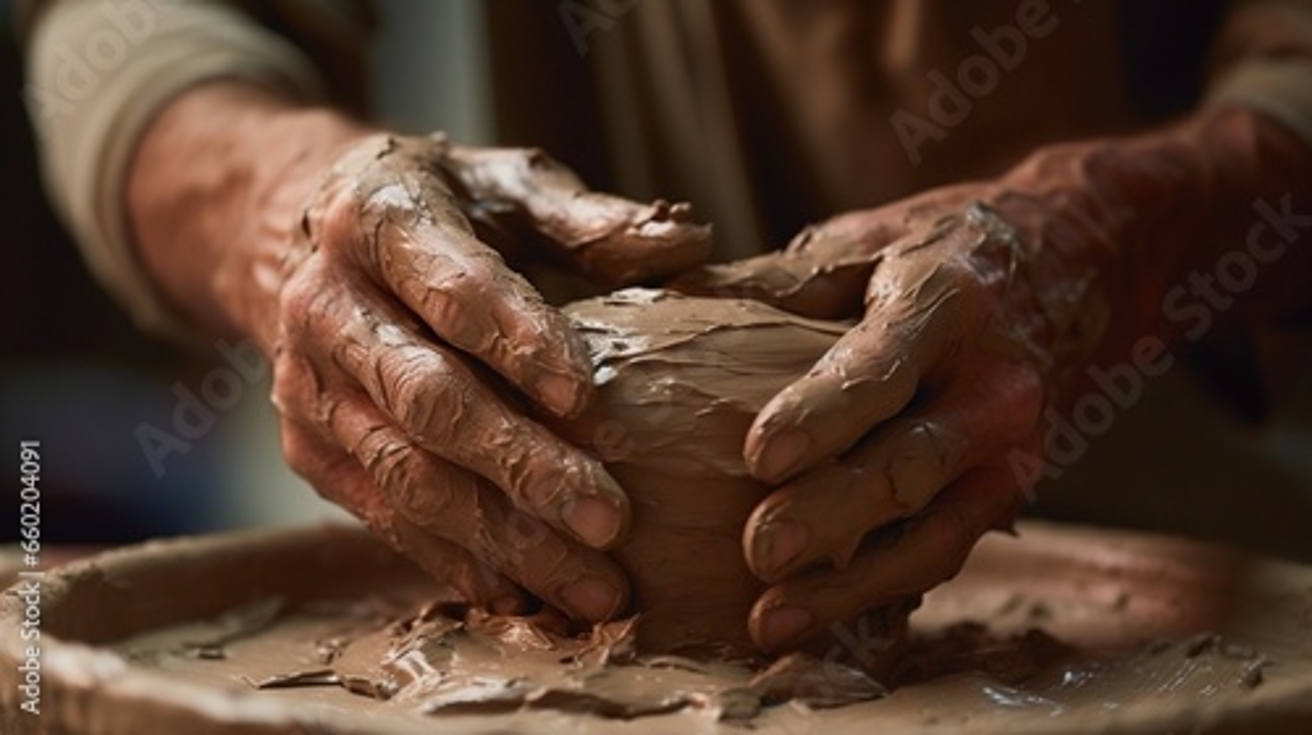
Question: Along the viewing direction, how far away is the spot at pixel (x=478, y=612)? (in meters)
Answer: 0.732 m

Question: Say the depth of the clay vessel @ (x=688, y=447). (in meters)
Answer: 0.702 m

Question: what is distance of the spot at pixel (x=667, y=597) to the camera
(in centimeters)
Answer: 70.7 cm

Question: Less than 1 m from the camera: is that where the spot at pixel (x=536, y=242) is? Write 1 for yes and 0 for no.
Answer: 1

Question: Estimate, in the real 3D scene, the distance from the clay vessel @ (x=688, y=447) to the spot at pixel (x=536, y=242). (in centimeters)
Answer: 12.2 cm

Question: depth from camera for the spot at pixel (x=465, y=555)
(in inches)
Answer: 28.8 in

